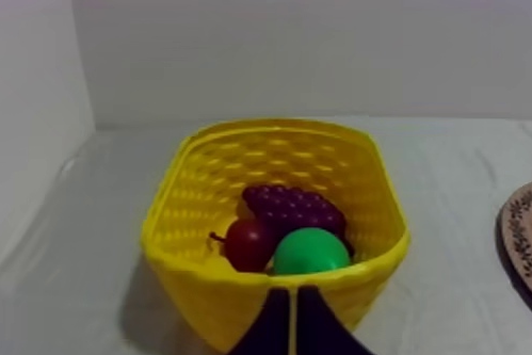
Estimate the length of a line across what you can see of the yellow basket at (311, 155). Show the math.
Physical span ≈ 18.4 cm
Edges: (144, 251), (398, 206)
Span in pixels = √((398 − 144)² + (251 − 206)²) = 258 px
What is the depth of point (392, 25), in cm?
58.5
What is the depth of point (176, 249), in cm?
34.3
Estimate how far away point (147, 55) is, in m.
0.620
